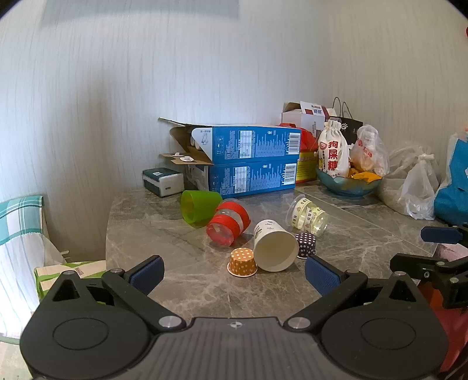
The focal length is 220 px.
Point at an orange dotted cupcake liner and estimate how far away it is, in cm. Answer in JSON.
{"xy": [242, 262], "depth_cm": 31.9}
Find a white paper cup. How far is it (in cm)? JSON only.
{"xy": [275, 245], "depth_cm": 32.1}
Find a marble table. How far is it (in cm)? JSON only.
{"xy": [181, 281], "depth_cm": 31.2}
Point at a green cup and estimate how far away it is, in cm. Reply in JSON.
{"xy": [199, 210], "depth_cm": 46.1}
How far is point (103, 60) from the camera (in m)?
0.50
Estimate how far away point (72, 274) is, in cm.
7.8
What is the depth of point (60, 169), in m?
0.56
